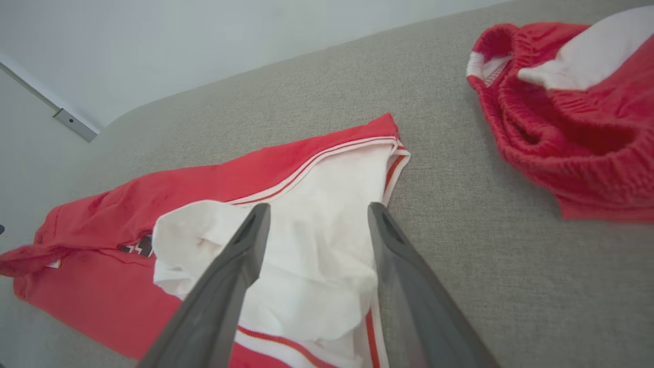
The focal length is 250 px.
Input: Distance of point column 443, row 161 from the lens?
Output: 6.3 in.
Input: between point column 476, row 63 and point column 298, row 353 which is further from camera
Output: Point column 476, row 63.
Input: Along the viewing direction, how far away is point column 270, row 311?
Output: 5.2 in.
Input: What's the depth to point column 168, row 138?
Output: 13.0 in.
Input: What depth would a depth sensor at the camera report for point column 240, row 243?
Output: 3.3 in.
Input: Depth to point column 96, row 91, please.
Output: 29.5 in.
